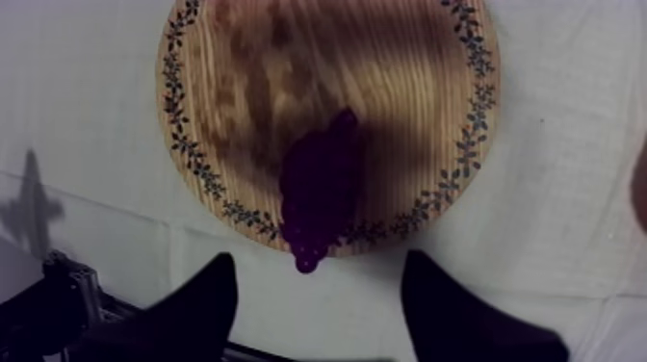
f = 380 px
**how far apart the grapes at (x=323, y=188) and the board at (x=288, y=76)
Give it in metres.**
Close to 0.103 m.

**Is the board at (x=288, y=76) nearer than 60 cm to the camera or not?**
yes

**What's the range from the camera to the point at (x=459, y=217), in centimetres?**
About 30.9 cm from the camera.

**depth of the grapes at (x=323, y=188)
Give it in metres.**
The depth is 0.275 m.

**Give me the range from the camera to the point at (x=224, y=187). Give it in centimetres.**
I'd say 33.3 cm.

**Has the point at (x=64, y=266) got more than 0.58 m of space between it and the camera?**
no

